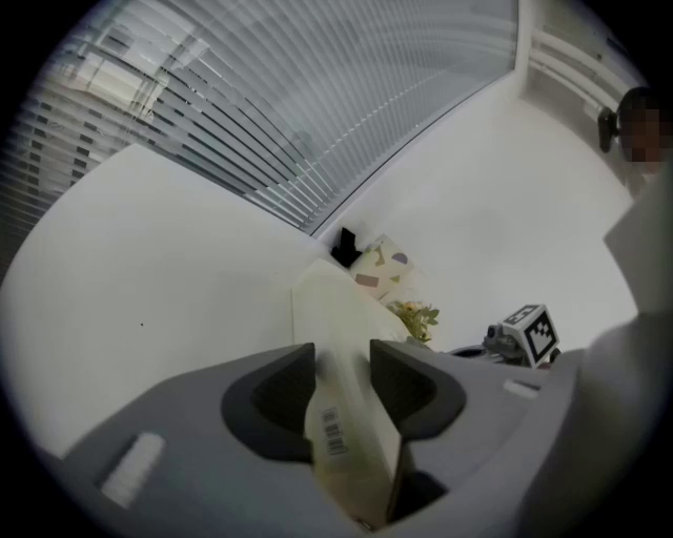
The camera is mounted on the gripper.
[INFO] Euclidean the surface at <428, 372>–the surface at <406, 202>: 76.3 cm
[INFO] distance from camera to the surface at <236, 303>: 12.5 cm
[INFO] range to the surface at <261, 188>: 34.2 cm
[INFO] the surface at <406, 202> distance from viewpoint: 66.8 cm
[INFO] estimated depth of the surface at <428, 372>: 5.0 cm
[INFO] estimated depth of the surface at <338, 308>: 12.7 cm
